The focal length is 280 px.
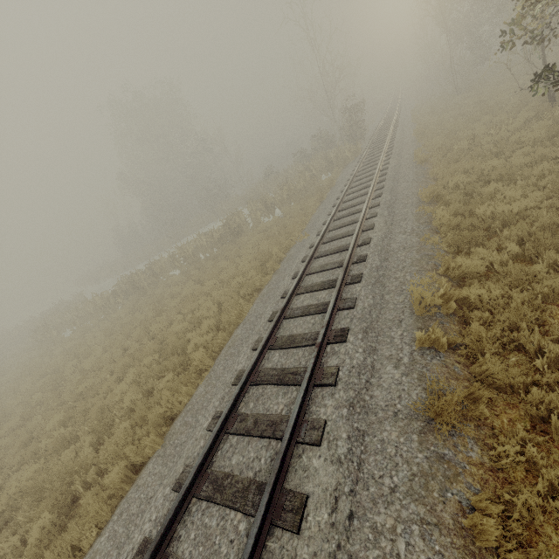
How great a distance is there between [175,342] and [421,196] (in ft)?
34.1

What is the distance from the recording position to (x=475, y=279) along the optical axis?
6.09 m

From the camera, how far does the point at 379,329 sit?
5.70m

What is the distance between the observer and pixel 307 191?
2148cm

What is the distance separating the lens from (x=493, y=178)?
8711 millimetres

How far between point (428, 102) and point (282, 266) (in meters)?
28.5

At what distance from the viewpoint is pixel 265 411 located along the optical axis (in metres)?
5.16

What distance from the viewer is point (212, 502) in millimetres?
4176

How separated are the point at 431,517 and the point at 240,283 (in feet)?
32.5

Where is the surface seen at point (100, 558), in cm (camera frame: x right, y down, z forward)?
(-290, 451, 452)

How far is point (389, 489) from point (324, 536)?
0.94 metres

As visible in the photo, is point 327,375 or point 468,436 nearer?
point 468,436

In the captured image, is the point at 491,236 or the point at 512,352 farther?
the point at 491,236

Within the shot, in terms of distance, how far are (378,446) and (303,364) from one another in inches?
83.3

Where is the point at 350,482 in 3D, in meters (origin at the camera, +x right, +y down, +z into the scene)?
(0.93, 2.64, 3.63)

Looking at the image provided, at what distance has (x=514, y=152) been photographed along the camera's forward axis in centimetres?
995

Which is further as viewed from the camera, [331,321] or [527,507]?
[331,321]

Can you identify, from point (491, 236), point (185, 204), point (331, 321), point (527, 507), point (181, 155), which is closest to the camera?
point (527, 507)

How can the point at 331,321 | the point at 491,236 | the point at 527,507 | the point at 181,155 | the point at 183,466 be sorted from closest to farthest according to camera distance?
the point at 527,507, the point at 183,466, the point at 331,321, the point at 491,236, the point at 181,155

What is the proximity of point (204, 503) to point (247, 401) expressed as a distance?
1736 mm

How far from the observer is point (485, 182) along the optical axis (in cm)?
945
